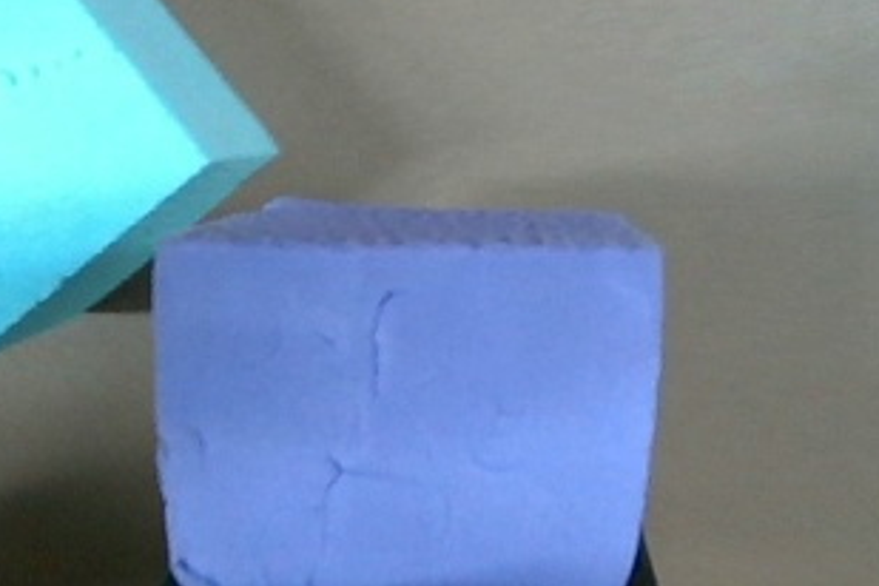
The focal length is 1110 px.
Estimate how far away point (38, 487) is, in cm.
24.9
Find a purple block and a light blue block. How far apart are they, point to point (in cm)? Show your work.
Purple block: at (405, 396), depth ≈ 12.1 cm
Light blue block: at (1, 118), depth ≈ 18.6 cm
Gap across the image ≈ 8.1 cm
Depth gap = 18.6 - 12.1 = 6.5 cm
Distance = sqrt(gap across the image^2 + depth gap^2) = sqrt(8.1^2 + 6.5^2) = 10.4 cm
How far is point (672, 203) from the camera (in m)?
0.243
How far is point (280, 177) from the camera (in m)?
0.245
